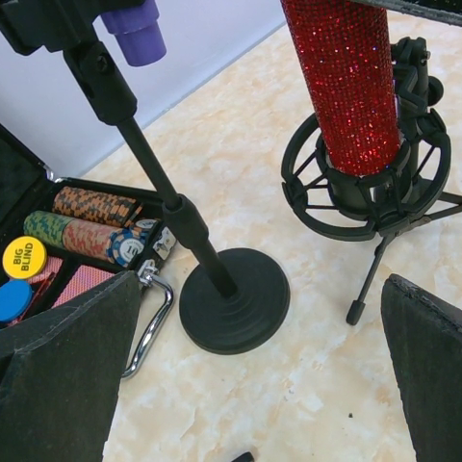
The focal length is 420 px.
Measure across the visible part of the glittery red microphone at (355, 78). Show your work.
Actual size ≈ 3.8 cm
Edges: (310, 92), (392, 67)
Size in the image = sqrt((392 - 310)^2 + (92 - 67)^2) = 86 px
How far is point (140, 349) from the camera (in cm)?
39.6
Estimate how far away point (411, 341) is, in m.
0.118
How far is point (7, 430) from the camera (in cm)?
7.3
